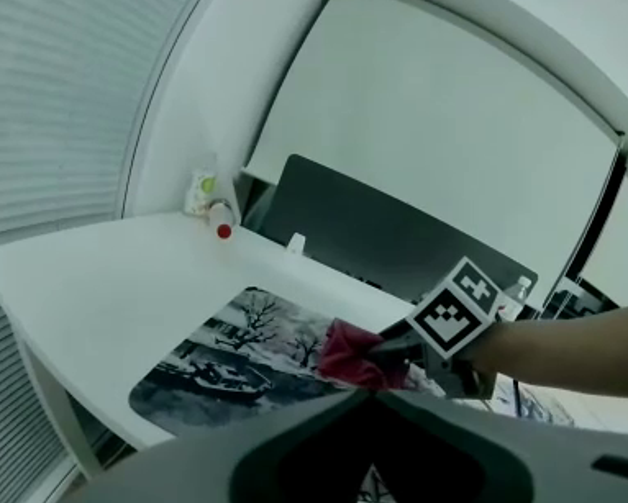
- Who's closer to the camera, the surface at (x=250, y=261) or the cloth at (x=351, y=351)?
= cloth at (x=351, y=351)
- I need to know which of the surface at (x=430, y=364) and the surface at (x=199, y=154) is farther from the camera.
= surface at (x=199, y=154)
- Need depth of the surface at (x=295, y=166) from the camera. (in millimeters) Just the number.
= 667
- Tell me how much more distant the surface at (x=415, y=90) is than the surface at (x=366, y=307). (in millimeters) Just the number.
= 149
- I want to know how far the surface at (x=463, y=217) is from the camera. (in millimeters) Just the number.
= 749
